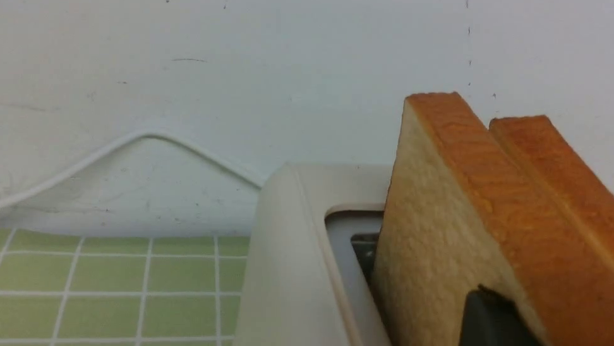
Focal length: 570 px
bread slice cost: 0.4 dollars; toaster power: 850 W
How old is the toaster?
Can't tell from the photo.

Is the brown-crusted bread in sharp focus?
No, it looks somewhat soft and blurry.

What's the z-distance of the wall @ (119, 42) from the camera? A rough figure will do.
roughly 14 inches

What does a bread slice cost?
A bread slice costs 0.4 dollars.

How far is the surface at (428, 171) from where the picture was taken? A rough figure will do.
roughly 5 inches

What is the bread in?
A white toaster.

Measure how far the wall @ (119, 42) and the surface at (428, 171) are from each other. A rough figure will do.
roughly 11 inches

